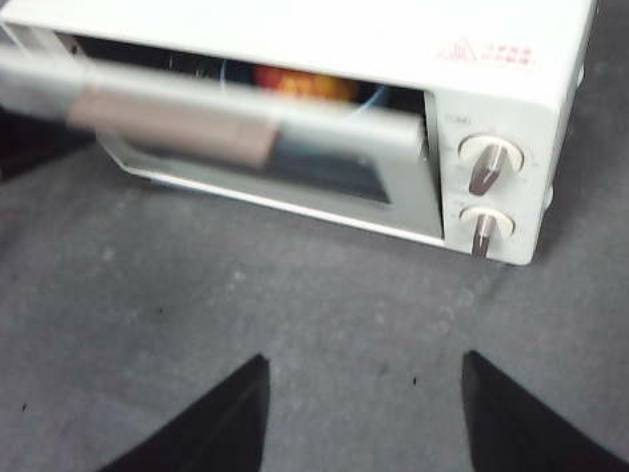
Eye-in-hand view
closer: pixel 519,31 or pixel 456,318: Pixel 519,31
pixel 587,271 observed depth: 44.8 centimetres
lens-to-pixel 401,356 distance: 44.6 centimetres
